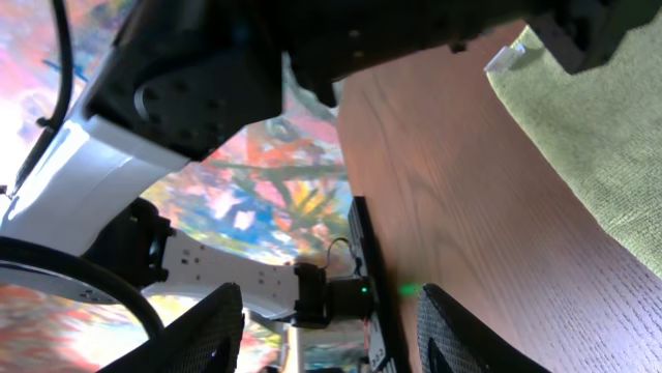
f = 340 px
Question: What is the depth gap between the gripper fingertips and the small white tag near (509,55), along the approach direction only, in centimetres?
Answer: Looks like 21.3 cm.

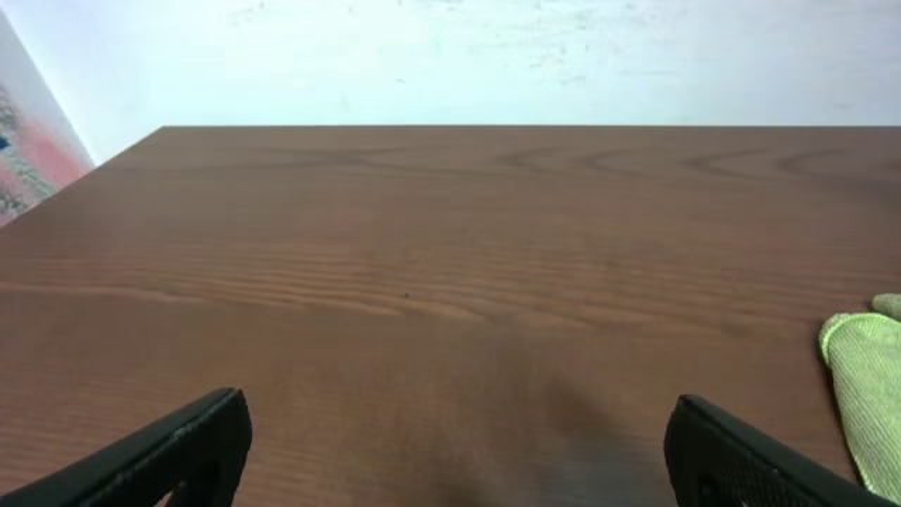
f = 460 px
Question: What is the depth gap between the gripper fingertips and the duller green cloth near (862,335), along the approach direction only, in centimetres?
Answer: Looks like 15.5 cm.

